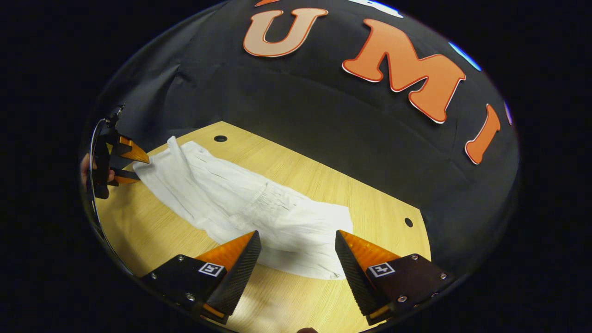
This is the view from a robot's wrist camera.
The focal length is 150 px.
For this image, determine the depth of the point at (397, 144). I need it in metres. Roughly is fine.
0.41

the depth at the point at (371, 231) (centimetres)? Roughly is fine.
39

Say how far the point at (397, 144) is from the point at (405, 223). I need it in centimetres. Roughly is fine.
36

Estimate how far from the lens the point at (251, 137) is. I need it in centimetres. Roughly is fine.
65

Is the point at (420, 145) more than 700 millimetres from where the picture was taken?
no

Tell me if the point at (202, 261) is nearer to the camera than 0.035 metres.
no

